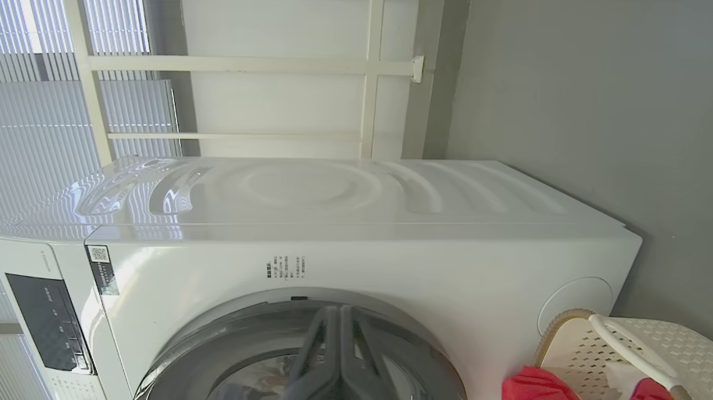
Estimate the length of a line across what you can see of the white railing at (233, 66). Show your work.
Real size ≈ 83.4 cm
Edge pixels: (78, 71), (423, 60)
Size in the image = sqrt((423 - 78)^2 + (71 - 60)^2) = 345 px
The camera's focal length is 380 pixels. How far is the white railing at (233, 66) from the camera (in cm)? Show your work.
Depth = focal length * real size / size in the image = 380 * 83.4 / 345 = 91.9 cm
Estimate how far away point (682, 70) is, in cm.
41.0
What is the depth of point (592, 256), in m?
0.44
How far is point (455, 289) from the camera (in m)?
0.45
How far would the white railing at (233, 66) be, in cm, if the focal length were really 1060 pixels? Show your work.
Depth = focal length * real size / size in the image = 1060 * 83.4 / 345 = 256.2 cm
